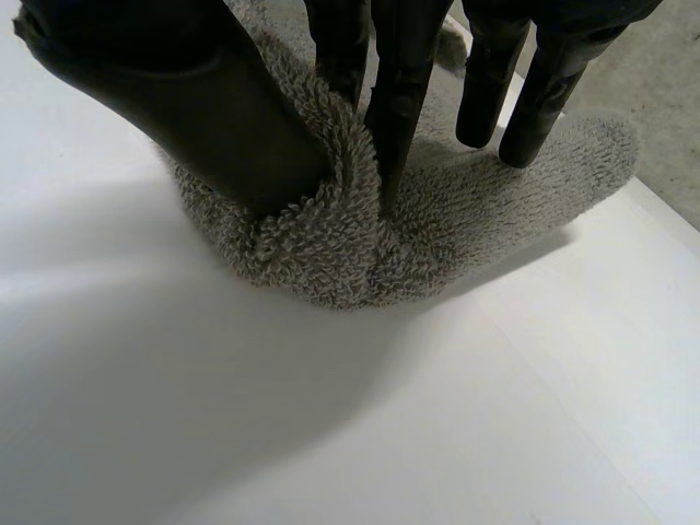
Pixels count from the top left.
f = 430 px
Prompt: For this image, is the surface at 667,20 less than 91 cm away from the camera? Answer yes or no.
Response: Yes.

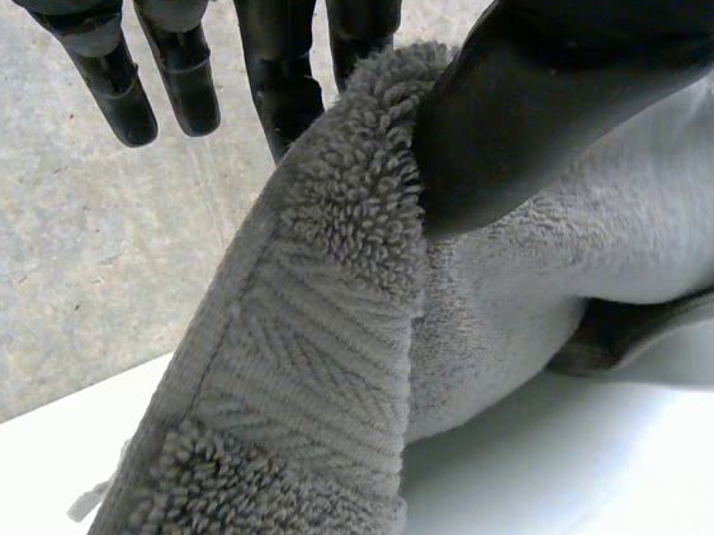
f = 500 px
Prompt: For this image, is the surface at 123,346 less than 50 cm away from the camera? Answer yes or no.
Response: No.

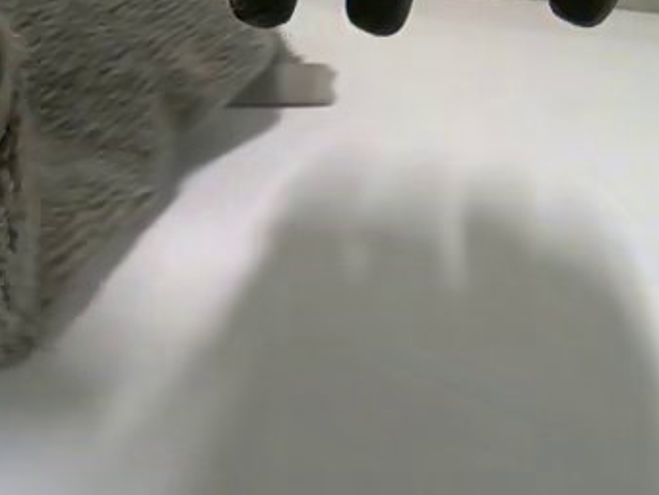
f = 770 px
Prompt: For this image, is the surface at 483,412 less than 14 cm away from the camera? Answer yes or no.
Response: No.

